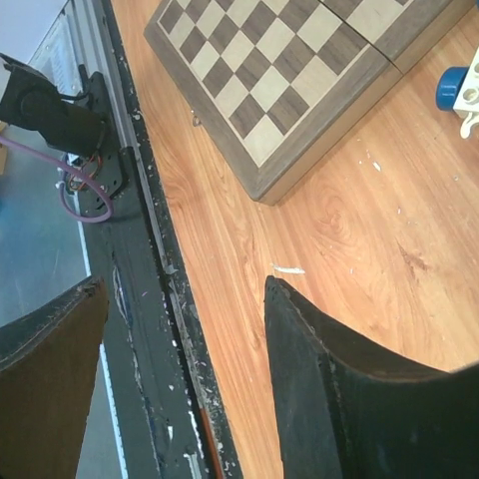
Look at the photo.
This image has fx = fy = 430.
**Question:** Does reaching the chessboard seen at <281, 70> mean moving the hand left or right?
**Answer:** right

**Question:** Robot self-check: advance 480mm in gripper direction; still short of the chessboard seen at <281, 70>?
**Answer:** no

